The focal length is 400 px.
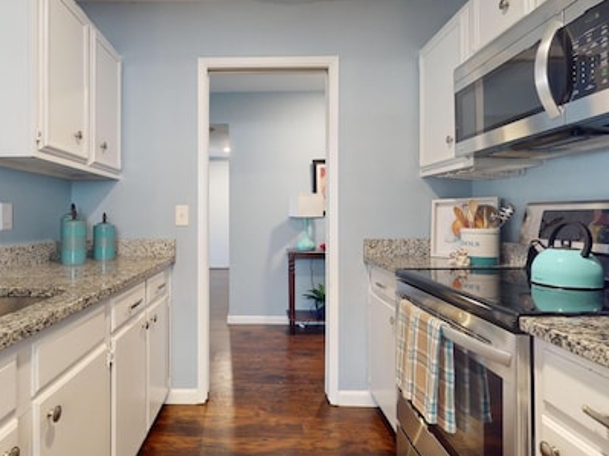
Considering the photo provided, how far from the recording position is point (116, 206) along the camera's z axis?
2251mm

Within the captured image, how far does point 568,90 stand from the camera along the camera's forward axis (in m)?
1.22

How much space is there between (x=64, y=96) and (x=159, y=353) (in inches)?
52.0

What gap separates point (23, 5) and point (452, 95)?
6.22 ft

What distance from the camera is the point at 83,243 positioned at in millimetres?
1915

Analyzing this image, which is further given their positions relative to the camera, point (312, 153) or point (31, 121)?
point (312, 153)

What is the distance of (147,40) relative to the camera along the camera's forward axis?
2250mm

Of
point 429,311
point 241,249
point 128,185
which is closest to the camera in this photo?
point 429,311

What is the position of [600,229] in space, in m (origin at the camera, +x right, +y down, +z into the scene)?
(1.03, 0.00, 1.58)

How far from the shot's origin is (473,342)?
1.20 m

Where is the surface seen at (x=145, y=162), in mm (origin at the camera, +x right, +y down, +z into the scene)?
(-963, -395, 2266)

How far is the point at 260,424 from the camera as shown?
6.92ft

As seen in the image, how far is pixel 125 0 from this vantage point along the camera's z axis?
2.21 metres

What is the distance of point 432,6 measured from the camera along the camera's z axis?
2.46 m

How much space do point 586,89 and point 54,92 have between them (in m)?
1.80

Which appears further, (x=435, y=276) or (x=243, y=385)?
(x=243, y=385)

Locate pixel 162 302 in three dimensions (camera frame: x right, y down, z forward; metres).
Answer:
(-0.79, 0.41, 2.11)

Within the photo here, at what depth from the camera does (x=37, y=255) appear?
1.85 meters

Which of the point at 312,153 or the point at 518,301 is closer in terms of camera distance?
the point at 518,301

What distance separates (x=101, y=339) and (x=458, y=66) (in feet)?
6.12

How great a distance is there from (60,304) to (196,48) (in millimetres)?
1831

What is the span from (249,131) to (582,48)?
325cm

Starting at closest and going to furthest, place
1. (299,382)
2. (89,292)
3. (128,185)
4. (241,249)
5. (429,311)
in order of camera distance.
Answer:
(89,292) → (429,311) → (128,185) → (299,382) → (241,249)
